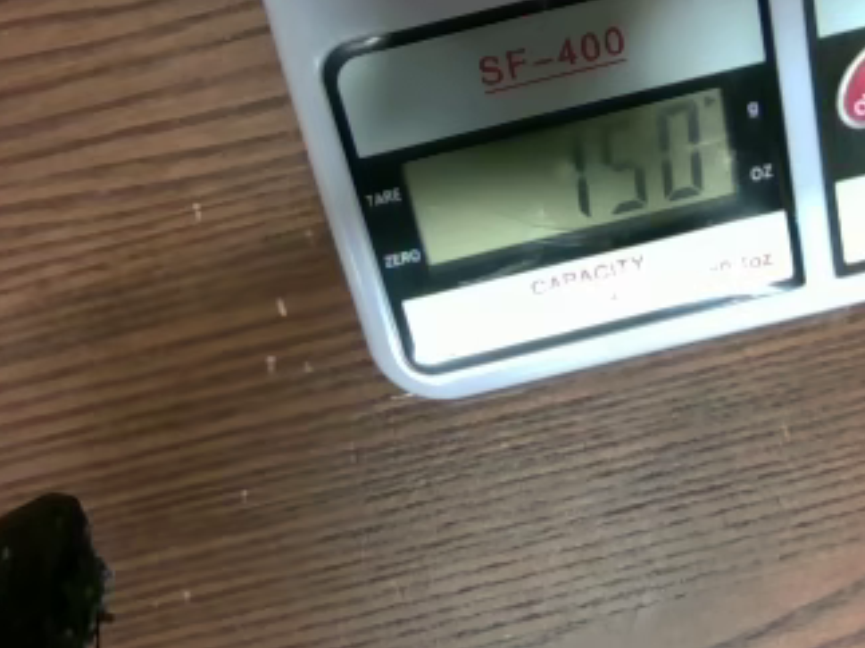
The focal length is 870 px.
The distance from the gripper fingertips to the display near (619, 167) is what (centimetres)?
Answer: Around 6.6 centimetres.
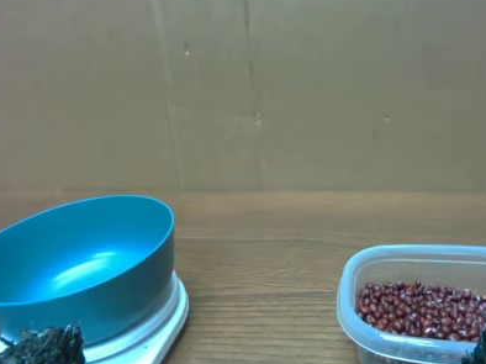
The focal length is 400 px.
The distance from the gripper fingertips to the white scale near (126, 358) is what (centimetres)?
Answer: Around 26.6 centimetres.
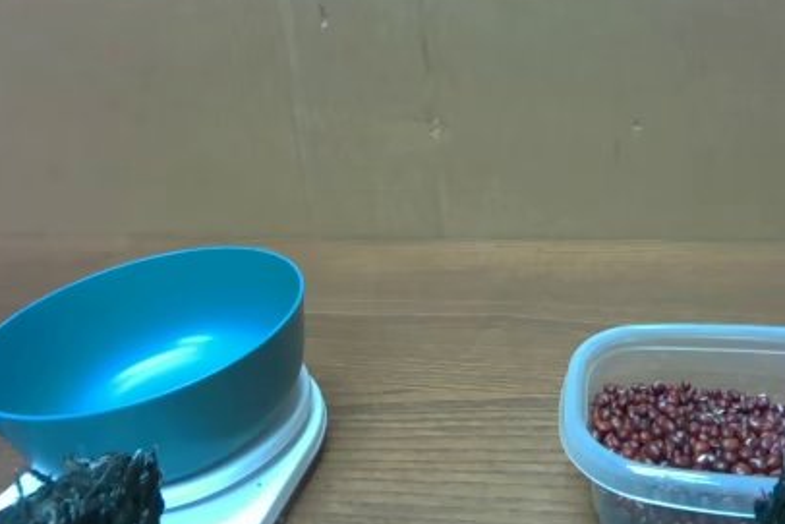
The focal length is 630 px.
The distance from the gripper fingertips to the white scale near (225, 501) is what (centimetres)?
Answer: Around 26.7 centimetres.
